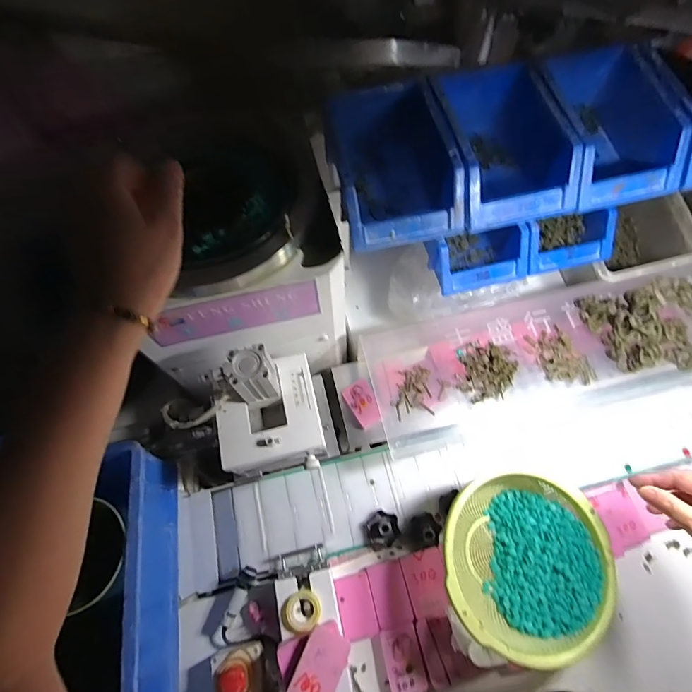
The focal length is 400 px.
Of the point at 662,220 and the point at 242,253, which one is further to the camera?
the point at 662,220

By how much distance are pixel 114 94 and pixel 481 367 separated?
2.118 ft

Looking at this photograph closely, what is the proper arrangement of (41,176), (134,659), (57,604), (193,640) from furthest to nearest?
(41,176), (193,640), (134,659), (57,604)

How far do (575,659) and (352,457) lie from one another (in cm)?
32.8

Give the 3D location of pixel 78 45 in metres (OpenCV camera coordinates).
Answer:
(-0.361, -0.405, 0.538)

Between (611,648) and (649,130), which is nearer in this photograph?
(649,130)

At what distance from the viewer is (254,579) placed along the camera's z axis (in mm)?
516

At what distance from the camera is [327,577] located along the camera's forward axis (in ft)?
1.639

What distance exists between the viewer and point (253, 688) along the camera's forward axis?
1.515 feet

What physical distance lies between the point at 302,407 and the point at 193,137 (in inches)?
14.13

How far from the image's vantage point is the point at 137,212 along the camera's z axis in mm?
272

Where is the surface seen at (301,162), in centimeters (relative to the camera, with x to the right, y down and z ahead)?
(-5.3, -22.0, 47.9)

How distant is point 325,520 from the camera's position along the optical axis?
55.5 cm

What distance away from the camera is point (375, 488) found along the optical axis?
22.41 inches

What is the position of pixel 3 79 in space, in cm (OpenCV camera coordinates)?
(-45.3, -35.3, 52.8)

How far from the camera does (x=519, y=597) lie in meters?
0.478

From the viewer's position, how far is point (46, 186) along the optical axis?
0.583 meters

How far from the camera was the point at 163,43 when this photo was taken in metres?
0.557

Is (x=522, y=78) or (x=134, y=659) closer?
(x=134, y=659)

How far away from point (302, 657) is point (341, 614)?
80mm

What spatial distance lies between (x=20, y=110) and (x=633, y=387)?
3.177 feet

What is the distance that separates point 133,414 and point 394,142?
1.797 ft

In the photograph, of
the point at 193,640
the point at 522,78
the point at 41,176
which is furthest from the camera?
the point at 41,176
